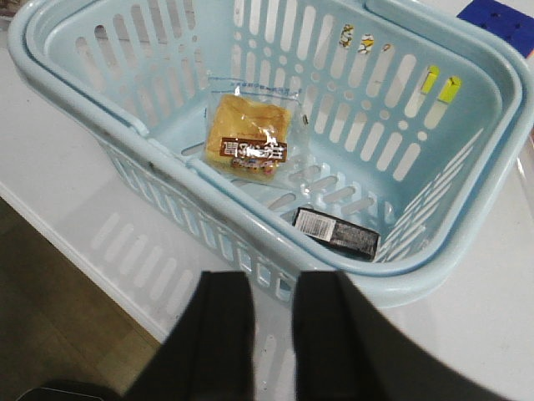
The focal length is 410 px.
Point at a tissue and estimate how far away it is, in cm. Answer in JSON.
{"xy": [335, 233], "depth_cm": 34.6}
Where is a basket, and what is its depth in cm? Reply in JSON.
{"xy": [251, 226], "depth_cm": 20.4}
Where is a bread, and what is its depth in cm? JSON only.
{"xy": [248, 136], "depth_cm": 39.4}
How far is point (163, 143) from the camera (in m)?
0.447
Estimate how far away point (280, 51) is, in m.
0.400
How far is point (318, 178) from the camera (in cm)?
43.7
